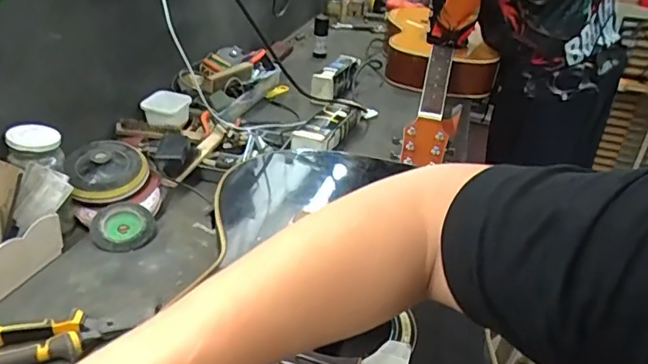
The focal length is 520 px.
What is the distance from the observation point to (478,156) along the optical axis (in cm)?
191.1

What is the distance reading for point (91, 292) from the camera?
61.9 centimetres

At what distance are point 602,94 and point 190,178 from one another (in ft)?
3.21

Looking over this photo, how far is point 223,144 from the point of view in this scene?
2.972 ft

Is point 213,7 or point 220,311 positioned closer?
point 220,311

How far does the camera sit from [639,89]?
1.84 m

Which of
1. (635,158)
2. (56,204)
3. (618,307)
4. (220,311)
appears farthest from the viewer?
(635,158)

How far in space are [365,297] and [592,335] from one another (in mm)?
135

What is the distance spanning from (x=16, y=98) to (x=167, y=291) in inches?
12.83

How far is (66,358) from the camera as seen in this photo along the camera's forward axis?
51.9 centimetres

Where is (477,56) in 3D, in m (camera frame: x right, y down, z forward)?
(0.363, -0.297, 1.233)

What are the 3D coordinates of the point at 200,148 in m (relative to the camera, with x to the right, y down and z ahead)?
(-0.204, -0.056, 0.863)

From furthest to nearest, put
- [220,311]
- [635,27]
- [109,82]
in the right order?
1. [635,27]
2. [109,82]
3. [220,311]

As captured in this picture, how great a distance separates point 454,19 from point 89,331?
3.374 feet

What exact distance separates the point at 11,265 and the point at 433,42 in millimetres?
1102

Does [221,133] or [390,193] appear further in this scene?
[221,133]

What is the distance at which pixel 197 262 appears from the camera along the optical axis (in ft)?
2.21

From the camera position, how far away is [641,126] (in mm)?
1951

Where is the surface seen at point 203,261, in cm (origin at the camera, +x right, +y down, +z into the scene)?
(-15.9, 10.4, 68.3)

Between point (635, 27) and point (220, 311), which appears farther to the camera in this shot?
point (635, 27)

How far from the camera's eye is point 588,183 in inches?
11.42

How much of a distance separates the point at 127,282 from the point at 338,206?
0.38m

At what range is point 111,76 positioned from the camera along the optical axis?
0.89 m
